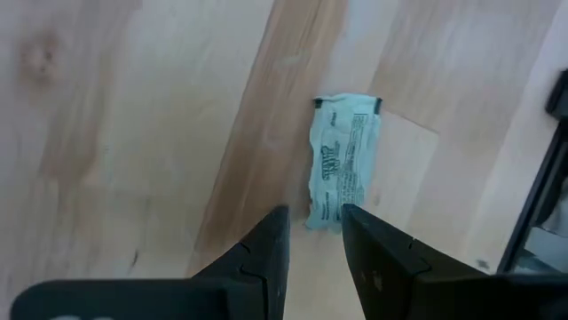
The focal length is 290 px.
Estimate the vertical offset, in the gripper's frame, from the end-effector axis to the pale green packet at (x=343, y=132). Up: 2.8cm
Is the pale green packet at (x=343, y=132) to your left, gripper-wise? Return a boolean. False
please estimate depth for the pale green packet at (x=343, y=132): 11.2cm
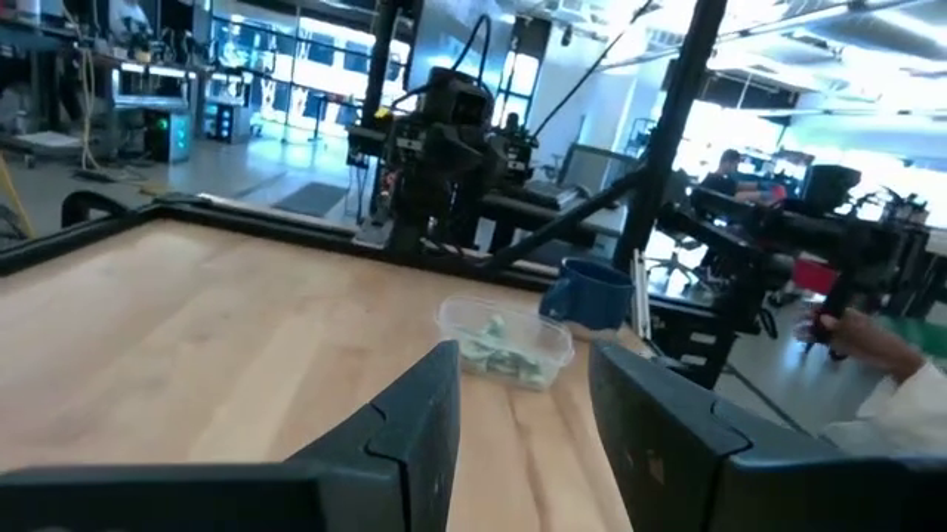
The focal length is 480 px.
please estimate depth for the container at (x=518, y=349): 48.3cm
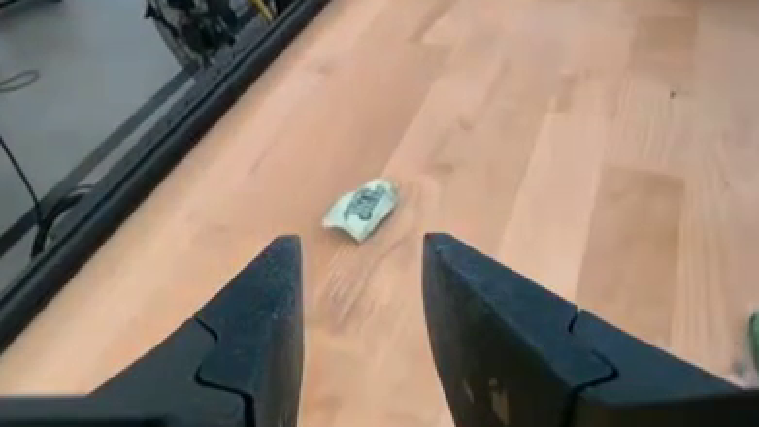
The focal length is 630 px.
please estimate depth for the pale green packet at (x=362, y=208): 42.0cm
